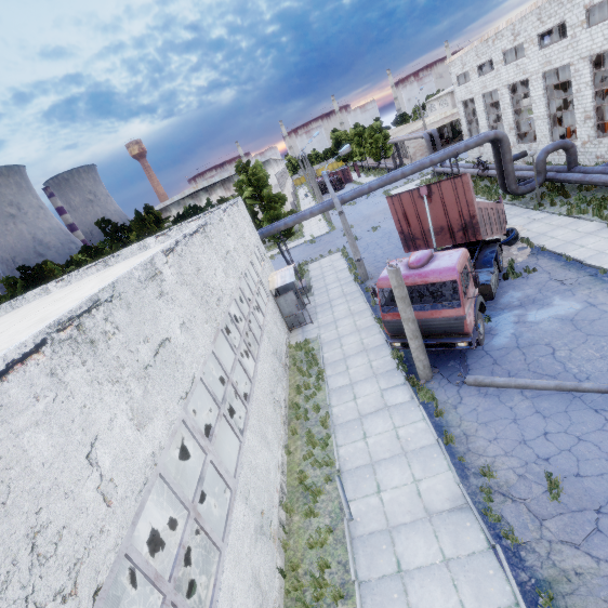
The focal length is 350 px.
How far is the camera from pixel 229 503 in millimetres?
7469

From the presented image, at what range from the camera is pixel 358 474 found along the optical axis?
10228mm

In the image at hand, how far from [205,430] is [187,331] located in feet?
27.3

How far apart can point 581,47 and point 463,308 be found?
23772 mm

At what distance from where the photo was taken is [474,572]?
23.5ft

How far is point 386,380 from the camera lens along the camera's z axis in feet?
44.1

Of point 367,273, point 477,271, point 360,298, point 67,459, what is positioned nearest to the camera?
point 67,459

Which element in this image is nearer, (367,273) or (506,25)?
(367,273)

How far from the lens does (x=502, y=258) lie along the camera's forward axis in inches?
684

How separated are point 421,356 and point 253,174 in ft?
65.9

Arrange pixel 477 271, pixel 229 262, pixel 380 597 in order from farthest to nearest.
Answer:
pixel 477 271 → pixel 229 262 → pixel 380 597

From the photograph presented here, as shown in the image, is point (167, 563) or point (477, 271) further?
point (477, 271)

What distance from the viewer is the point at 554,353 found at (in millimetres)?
11438

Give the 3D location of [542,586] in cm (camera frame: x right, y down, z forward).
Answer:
(447, 530, 658)

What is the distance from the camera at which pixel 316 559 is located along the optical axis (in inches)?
336

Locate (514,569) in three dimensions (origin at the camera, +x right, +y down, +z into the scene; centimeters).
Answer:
(418, 527, 696)

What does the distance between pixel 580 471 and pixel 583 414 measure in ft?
5.81

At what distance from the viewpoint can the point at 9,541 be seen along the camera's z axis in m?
3.30

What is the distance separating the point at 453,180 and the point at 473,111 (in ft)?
116

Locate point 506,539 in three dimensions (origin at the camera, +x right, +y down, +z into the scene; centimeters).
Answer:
(430, 499, 744)

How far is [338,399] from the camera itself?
44.4 ft

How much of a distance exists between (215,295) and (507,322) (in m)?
11.1
